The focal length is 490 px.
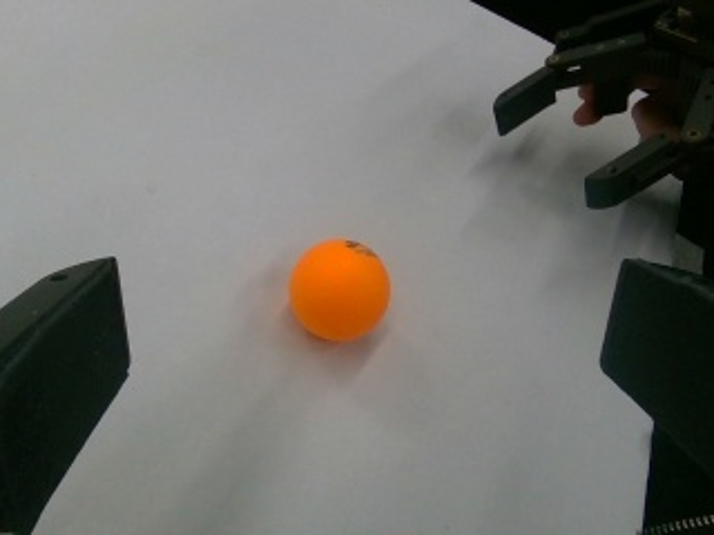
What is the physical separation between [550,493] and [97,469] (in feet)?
0.543

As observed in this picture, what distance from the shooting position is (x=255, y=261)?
21.4cm

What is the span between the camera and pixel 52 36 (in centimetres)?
26.1

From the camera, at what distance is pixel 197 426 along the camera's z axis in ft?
0.538

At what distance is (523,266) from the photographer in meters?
0.271

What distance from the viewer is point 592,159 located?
366mm

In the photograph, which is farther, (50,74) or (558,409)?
(50,74)

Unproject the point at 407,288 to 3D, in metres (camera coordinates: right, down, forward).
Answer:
(0.023, 0.010, 0.234)

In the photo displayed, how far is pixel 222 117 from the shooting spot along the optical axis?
26.6 cm

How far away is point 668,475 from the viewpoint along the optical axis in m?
0.216

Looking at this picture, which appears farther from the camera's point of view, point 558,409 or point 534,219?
point 534,219

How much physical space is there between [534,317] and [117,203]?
0.207 m

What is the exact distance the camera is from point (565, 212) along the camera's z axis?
1.034 ft

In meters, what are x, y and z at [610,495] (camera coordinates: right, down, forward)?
(0.101, 0.092, 0.203)

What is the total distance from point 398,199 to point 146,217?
13.3 cm

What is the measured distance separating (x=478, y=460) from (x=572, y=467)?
4.3 centimetres

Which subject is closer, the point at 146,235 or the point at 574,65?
the point at 146,235

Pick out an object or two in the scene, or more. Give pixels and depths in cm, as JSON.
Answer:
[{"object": "ball", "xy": [340, 290], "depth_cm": 17.7}]
